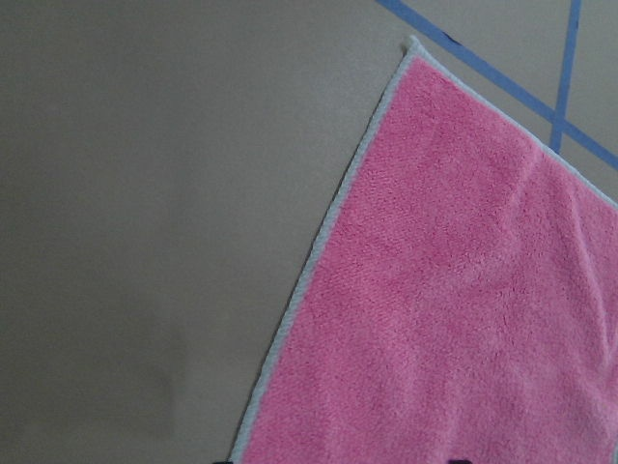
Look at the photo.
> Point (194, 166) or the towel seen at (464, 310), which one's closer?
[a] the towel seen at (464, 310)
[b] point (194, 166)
b
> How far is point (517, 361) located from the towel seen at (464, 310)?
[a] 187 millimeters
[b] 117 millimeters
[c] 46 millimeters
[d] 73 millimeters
c
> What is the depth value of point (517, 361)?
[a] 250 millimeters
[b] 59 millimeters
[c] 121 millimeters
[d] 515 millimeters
a
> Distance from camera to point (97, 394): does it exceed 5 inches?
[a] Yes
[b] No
a
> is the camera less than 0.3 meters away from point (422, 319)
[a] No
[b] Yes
b
